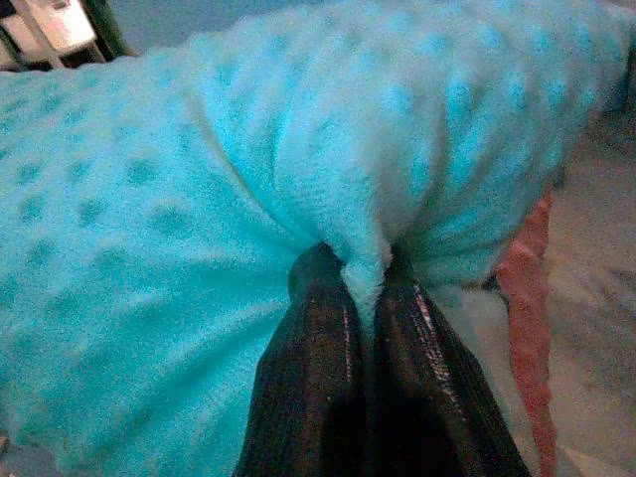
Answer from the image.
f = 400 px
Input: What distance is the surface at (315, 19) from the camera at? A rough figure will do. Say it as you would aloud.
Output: one hundred twenty-four millimetres
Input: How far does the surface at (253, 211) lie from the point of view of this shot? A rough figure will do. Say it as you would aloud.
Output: one hundred millimetres
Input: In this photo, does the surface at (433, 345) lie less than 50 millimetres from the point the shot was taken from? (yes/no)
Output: no
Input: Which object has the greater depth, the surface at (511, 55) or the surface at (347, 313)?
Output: the surface at (511, 55)
